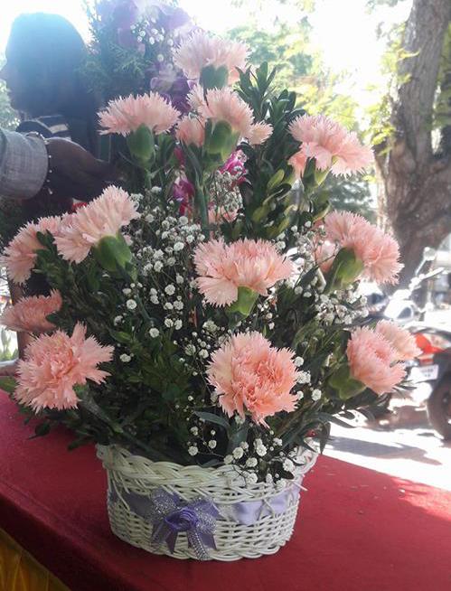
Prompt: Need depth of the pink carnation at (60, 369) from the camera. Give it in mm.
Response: around 697 mm

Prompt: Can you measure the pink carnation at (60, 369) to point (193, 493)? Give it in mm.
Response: around 144 mm

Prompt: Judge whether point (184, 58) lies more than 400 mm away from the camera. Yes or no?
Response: yes

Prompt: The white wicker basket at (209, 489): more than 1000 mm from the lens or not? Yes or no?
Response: no

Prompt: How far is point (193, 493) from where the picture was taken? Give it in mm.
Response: around 748 mm

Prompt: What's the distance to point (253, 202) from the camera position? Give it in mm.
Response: around 757 mm

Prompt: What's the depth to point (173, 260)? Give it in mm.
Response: around 760 mm

